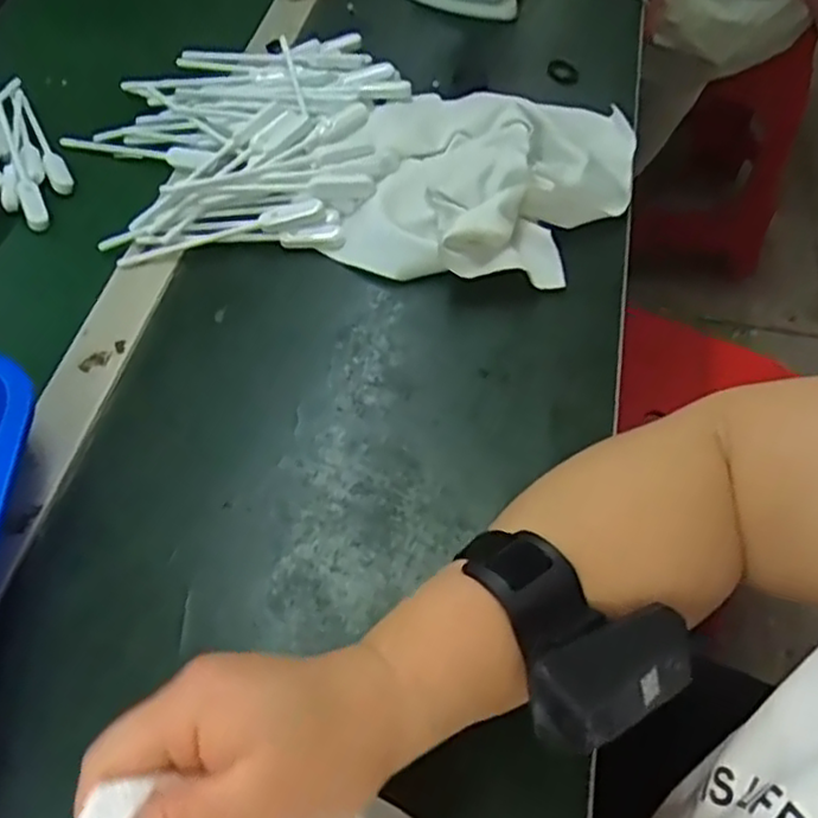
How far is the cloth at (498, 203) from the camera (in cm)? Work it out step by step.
Endpoints: (350, 142), (631, 169)
True size ~ 19.8 cm
Size in the image = sqrt((631 - 350)**2 + (169 - 142)**2) = 282 px
Focal length ~ 740 px
Distance from the camera = focal length * true size / size in the image = 740 * 19.8 / 282 = 52.0 cm
